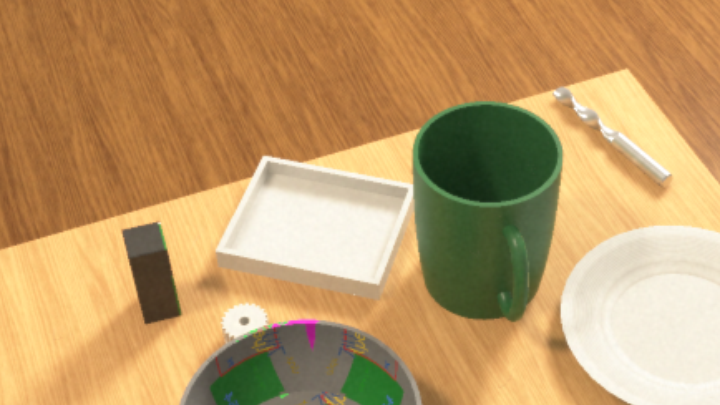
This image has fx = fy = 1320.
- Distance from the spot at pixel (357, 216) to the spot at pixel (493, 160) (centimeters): 11.8 centimetres
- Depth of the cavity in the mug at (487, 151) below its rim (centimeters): 11.6 centimetres
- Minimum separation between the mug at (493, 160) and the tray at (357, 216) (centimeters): 2.0 centimetres
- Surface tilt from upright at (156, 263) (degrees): 0°
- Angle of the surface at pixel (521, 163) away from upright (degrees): 2°
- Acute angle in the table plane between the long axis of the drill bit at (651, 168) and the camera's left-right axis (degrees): 55°
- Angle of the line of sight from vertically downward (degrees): 44°
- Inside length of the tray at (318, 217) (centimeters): 11.1 centimetres
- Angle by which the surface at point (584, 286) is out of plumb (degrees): 77°
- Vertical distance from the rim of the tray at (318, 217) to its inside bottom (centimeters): 1.2 centimetres
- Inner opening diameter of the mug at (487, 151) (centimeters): 9.1 centimetres
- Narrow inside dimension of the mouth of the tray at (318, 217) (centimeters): 9.1 centimetres
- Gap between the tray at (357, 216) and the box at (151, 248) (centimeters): 3.5 centimetres
